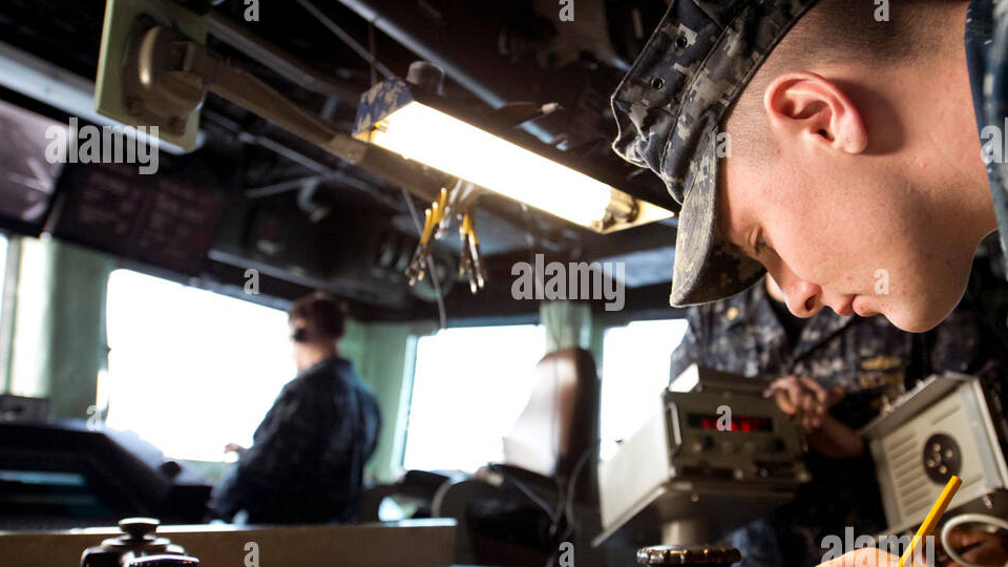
Q1. Next, the distance between the electronic device with red digital display @ (702, 462) and the camouflage cap @ (709, 89).
[1] 27.2 centimetres
[2] 57.9 centimetres
[3] 39.7 centimetres
A1. 2

Q2. I need to know: is the electronic device with red digital display over 200 centimetres from the camera?
[1] Yes
[2] No
A2. 2

Q3. What's the camera depth reading for the camouflage cap @ (709, 89)?
[1] 43.8 centimetres
[2] 63.8 centimetres
A3. 2

Q4. From the camera's point of view, is the yellow pencil more than 97 centimetres away?
[1] No
[2] Yes
A4. 1

